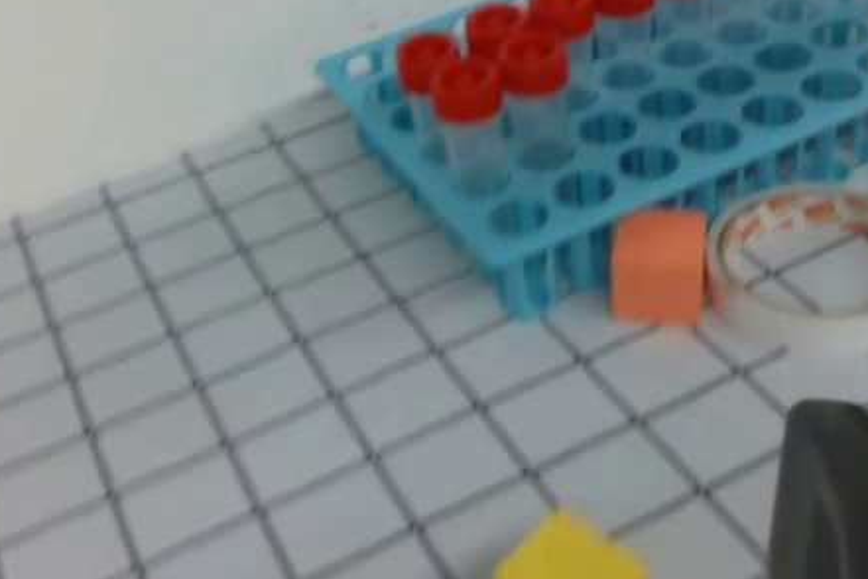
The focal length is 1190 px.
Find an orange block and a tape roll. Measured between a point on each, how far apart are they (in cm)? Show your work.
Orange block: pixel (660, 243), depth ≈ 49.2 cm
Tape roll: pixel (792, 207), depth ≈ 54.3 cm
Gap in the image plane ≈ 7.1 cm
Depth gap = 54.3 - 49.2 = 5.1 cm
Total distance = √(gap in the image plane² + depth gap²) = √(7.1² + 5.1²) = 8.7 cm
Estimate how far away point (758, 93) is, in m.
0.55
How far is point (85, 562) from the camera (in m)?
0.45
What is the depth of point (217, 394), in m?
0.51
